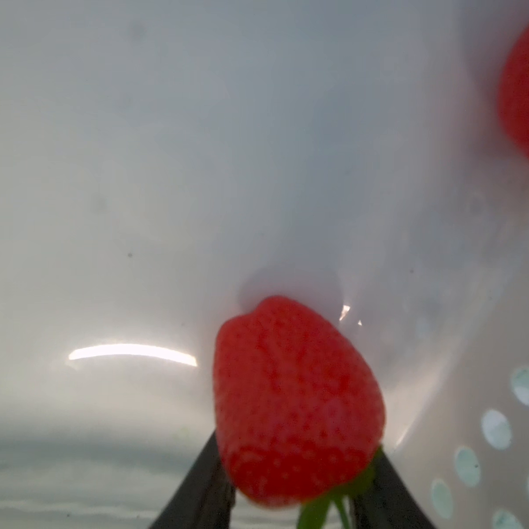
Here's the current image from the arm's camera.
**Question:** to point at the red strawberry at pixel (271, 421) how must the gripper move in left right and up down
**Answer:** 0.003 metres to the left, then 0.033 metres up

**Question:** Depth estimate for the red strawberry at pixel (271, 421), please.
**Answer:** 0.060 metres

